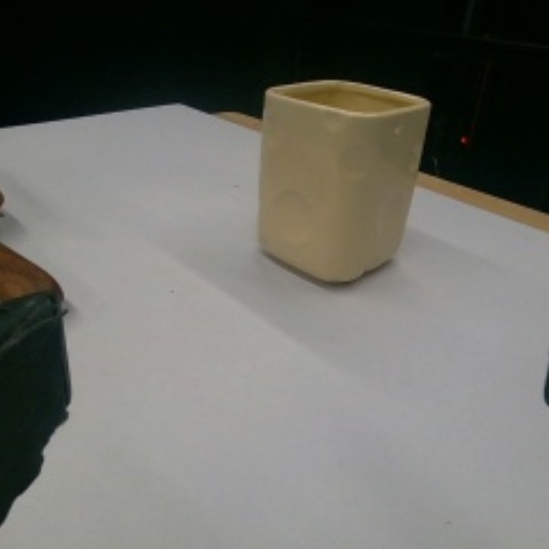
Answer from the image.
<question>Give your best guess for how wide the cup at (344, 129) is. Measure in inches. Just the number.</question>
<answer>3.8</answer>
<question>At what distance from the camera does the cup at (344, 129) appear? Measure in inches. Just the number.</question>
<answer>10.3</answer>
